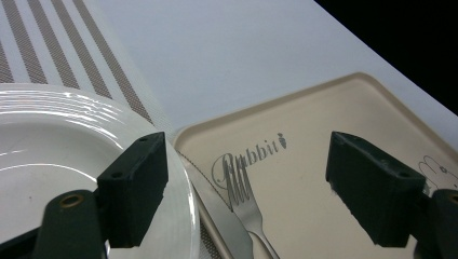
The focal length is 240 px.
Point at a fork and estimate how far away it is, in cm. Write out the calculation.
Location: (245, 208)
Opposite edges: (235, 214), (258, 206)
Size in the image = √((258 - 235)² + (214 - 206)²) = 24 px
True size ≈ 2.2 cm
Distance = focal length × true size / size in the image = 240 × 2.2 / 24 = 22.0 cm
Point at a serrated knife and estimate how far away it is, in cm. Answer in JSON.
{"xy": [228, 229], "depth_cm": 18.6}
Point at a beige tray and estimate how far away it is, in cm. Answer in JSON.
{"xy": [313, 230], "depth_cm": 21.1}
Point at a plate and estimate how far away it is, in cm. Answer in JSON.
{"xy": [69, 130], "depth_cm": 17.3}
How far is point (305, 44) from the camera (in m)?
0.425
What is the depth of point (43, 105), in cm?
17.0
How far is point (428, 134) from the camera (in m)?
0.358
